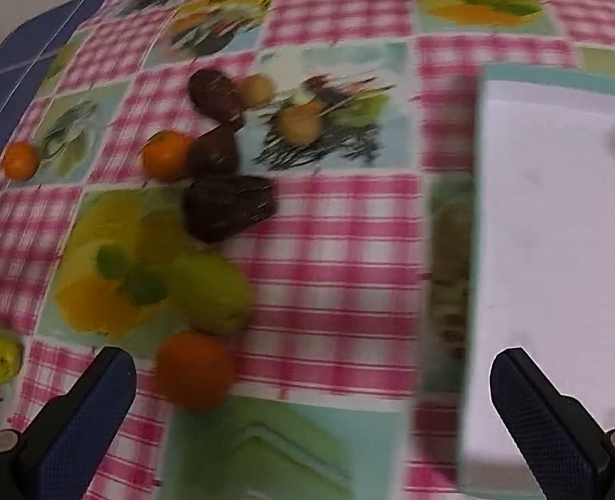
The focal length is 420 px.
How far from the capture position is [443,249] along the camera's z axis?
0.210 metres

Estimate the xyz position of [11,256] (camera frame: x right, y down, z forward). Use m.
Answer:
(-0.243, 0.008, 0.284)

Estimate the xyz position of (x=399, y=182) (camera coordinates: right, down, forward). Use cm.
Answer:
(5.2, -3.8, 23.3)

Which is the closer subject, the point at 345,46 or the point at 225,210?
the point at 225,210

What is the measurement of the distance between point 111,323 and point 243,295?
0.324 feet

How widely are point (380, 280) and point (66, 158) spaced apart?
0.289 meters

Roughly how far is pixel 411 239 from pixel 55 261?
0.244m

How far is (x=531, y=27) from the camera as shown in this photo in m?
0.260

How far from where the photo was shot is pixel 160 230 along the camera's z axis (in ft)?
0.846

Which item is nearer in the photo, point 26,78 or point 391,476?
point 391,476

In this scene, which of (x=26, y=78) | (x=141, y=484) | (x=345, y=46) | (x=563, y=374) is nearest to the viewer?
(x=563, y=374)

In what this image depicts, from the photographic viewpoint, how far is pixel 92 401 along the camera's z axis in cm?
8.0

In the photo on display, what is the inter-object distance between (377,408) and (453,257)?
8.5cm

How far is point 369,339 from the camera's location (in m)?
0.199

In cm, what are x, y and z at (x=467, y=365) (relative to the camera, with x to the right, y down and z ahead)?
(6.4, 4.7, 15.7)

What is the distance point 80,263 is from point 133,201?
0.057 metres

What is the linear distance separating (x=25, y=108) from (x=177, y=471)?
1.425 ft

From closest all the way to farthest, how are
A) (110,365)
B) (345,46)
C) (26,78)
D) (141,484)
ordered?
1. (110,365)
2. (141,484)
3. (345,46)
4. (26,78)

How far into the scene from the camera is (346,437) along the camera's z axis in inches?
7.08

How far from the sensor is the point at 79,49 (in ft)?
1.336

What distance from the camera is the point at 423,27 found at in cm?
28.1

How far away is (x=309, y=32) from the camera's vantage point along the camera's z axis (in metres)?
0.308

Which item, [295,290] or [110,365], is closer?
[110,365]
